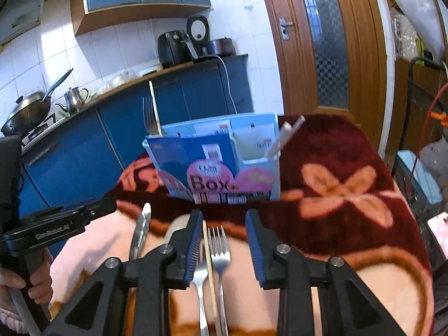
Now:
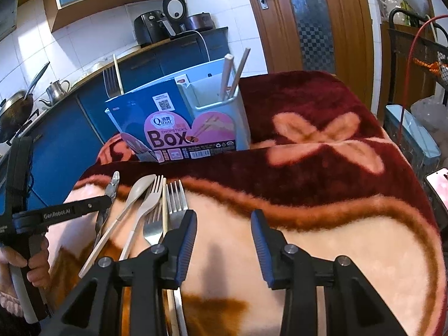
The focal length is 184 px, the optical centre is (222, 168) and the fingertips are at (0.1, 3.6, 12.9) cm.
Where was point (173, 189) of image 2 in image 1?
[216, 233]
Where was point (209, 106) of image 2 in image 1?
[256, 161]
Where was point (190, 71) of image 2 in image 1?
[233, 120]
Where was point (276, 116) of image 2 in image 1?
[304, 167]
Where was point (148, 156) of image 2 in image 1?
[184, 195]
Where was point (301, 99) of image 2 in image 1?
[326, 149]
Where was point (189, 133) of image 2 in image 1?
[231, 182]
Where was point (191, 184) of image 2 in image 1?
[230, 230]
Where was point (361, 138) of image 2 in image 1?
[376, 193]
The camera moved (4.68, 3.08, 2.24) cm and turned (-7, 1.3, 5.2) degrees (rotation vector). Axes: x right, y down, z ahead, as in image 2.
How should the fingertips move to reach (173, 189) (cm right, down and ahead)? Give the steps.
Same point in image 1: (216, 233)
Lens distortion: small
Without the rotation = (216, 233) rotated by (7, -1.3, -5.2) degrees = (217, 209)
Shift in x = 217 - 173 = 44 px
Pixels from centre = 217 - 222 = -5 px
Depth = (focal length × move right - pixels from centre × move ahead) / shift = (184 × 4.68 - (-5) × 2.24) / 44 = (861.12 - (-11.2)) / 44 = 872.32 / 44 = 19.8 cm
Right of the camera = (x - centre x) × depth / focal length = (173 - 222) × 19.8 / 184 = -5.3 cm
Down from the camera = (y - centre y) × depth / focal length = (189 - 168) × 19.8 / 184 = 2.3 cm
Offset = (right, down, depth) - fingertips = (-5.3, 2.3, 19.8) - (0.1, 3.6, 12.9) = (-5.4, -1.3, 6.9) cm
If I closed now, would that point be between the fingertips? no
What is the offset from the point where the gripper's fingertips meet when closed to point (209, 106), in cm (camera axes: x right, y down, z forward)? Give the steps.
Same point in image 1: (256, 161)
Lens distortion: small
Without the rotation = (256, 161) rotated by (7, -1.3, -5.2) degrees = (250, 135)
Shift in x = 250 - 209 = 41 px
Pixels from centre = 250 - 222 = 28 px
Depth = (focal length × move right - pixels from centre × move ahead) / shift = (184 × 4.68 - 28 × 2.24) / 41 = (861.12 - 62.72) / 41 = 798.4 / 41 = 19.5 cm
Right of the camera ≈ -1.5 cm
Down from the camera ≈ -6.8 cm
Offset = (right, down, depth) - fingertips = (-1.5, -6.8, 19.5) - (0.1, 3.6, 12.9) = (-1.6, -10.4, 6.6) cm
If I closed now, would that point be between the fingertips? no
